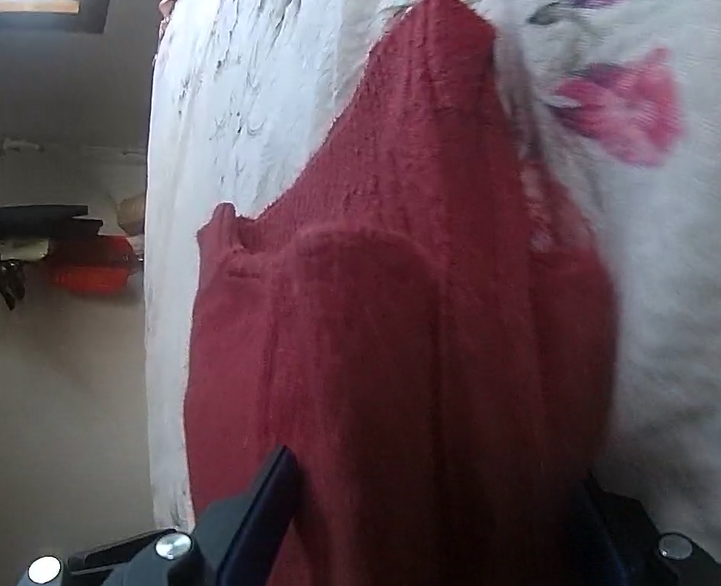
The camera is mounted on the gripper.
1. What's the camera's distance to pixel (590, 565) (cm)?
8.8 centimetres
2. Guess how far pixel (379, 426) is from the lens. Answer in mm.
108 millimetres
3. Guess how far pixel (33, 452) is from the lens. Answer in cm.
224.1 centimetres
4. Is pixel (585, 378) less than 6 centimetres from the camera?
No
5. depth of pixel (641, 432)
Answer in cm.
9.9 centimetres
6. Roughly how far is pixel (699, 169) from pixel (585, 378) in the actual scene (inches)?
2.4 inches
